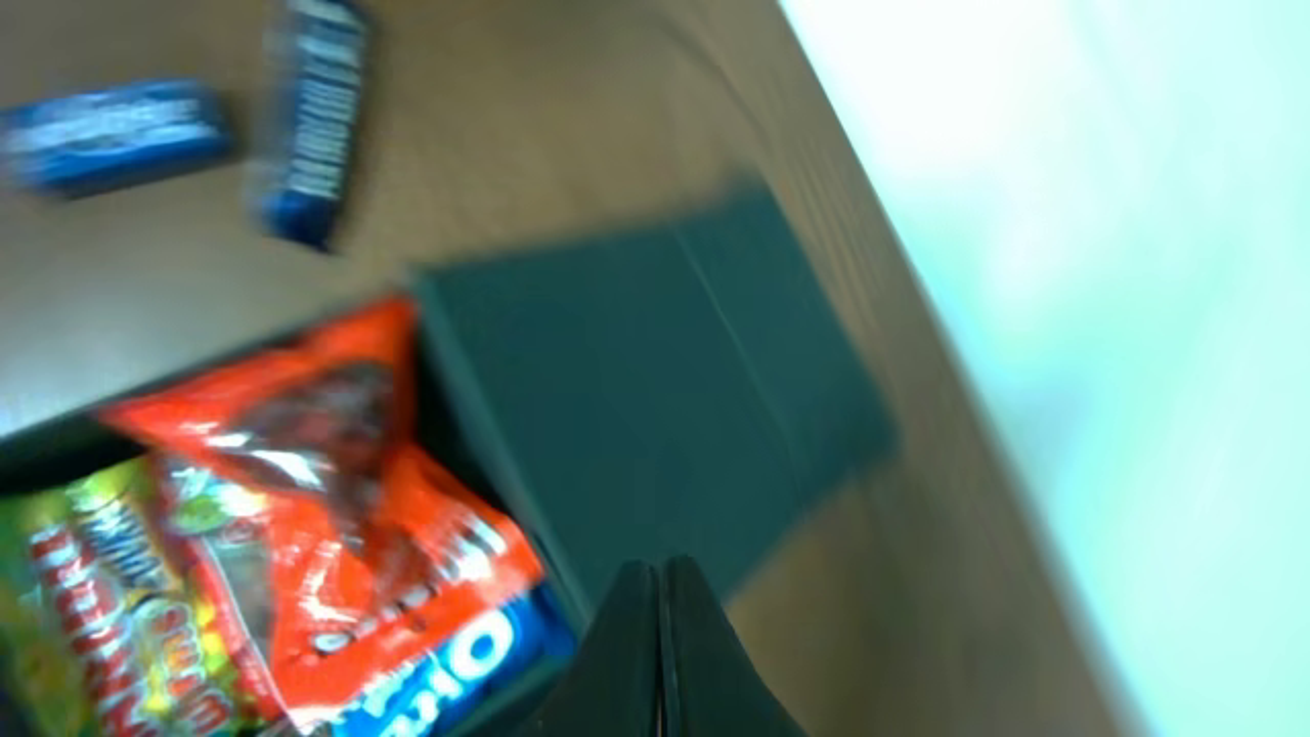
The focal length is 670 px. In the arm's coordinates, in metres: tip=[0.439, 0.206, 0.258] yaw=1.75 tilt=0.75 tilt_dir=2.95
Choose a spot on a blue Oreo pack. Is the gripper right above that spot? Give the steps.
Blue Oreo pack: pixel (93, 142)
Going straight down, the gripper lands at: (490, 561)
Offset right in the image ≈ -0.189 m
Offset up in the image ≈ 0.184 m
Image right, in the arm's axes = (cos(yaw), sin(yaw)) = (cos(1.75), sin(1.75)) = (-0.178, 0.984)
Image up, in the arm's axes = (-sin(yaw), cos(yaw)) = (-0.984, -0.178)
Move = offset right × image right + offset up × image up = -0.189 × (-0.178, 0.984) + 0.184 × (-0.984, -0.178) = (-0.147, -0.219) m
Goal = tip + move = (0.439, 0.206) + (-0.147, -0.219) = (0.292, -0.013) m
Distance to move = √((-0.147)² + (-0.219)²) = 0.264 m
Lined up (within 0.02 m)? 0.264 ≥ 0.02, so no
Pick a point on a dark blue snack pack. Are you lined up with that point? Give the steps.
Dark blue snack pack: pixel (320, 37)
Going straight down, the gripper lands at: (490, 561)
Offset right in the image ≈ -0.103 m
Offset up in the image ≈ 0.260 m
Image right, in the arm's axes = (cos(yaw), sin(yaw)) = (cos(1.75), sin(1.75)) = (-0.178, 0.984)
Image up, in the arm's axes = (-sin(yaw), cos(yaw)) = (-0.984, -0.178)
Move = offset right × image right + offset up × image up = -0.103 × (-0.178, 0.984) + 0.260 × (-0.984, -0.178) = (-0.238, -0.148) m
Goal = tip + move = (0.439, 0.206) + (-0.238, -0.148) = (0.201, 0.058) m
Distance to move = √((-0.238)² + (-0.148)²) = 0.280 m
Lined up (within 0.02 m)? 0.280 ≥ 0.02, so no
